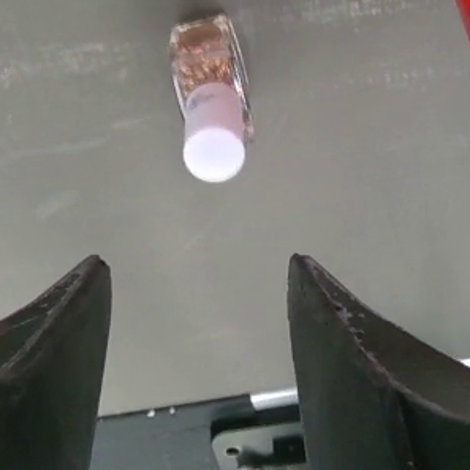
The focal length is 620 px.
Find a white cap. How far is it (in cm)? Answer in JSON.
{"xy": [212, 109], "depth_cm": 16.1}
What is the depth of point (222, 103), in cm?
16.4
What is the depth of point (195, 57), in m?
0.18
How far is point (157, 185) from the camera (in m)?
0.24
